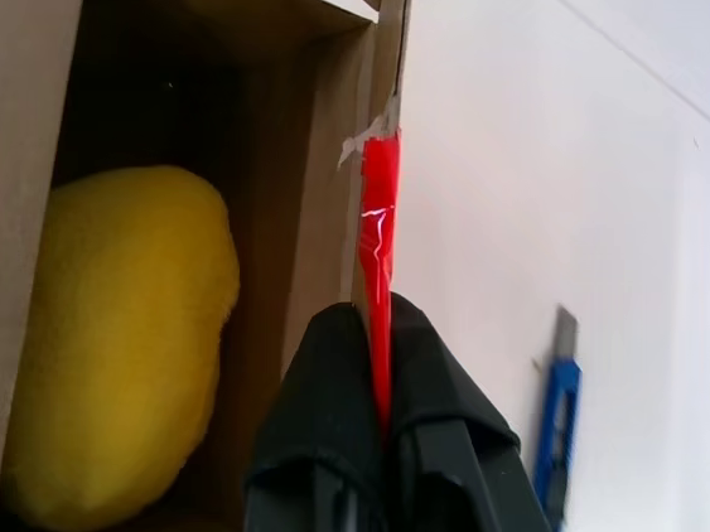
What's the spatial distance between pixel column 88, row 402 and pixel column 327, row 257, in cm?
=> Around 5.9 cm
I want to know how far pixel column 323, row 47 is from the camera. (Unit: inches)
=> Around 5.2 in
